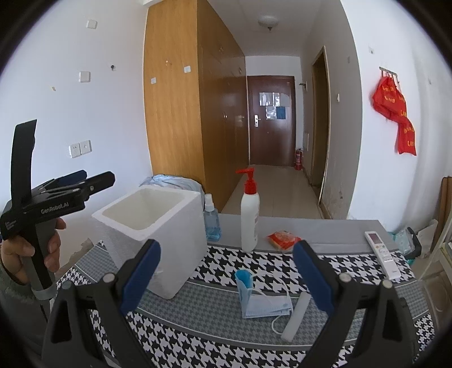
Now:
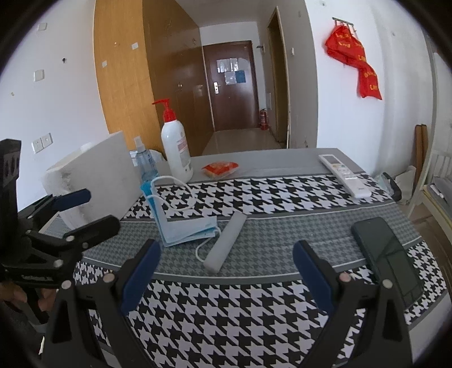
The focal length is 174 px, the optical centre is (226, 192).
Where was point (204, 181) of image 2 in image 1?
[270, 252]
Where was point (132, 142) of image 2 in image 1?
[172, 167]
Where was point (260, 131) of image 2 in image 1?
[294, 171]
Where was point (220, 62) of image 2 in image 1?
[262, 95]
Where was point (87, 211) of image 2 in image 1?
[160, 278]
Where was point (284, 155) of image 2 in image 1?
[336, 228]
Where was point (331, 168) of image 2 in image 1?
[374, 248]
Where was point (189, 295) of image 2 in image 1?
[267, 359]
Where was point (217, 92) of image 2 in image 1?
[256, 125]
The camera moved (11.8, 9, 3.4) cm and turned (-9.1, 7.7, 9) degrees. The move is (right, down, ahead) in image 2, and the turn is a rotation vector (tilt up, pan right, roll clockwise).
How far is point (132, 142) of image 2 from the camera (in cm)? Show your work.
Same point in image 1: (172, 167)
Lens distortion: too large to triangulate
Estimated depth: about 140.5 cm
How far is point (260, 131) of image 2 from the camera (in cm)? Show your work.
Same point in image 1: (294, 171)
Lens distortion: too large to triangulate
Estimated depth: about 335.2 cm
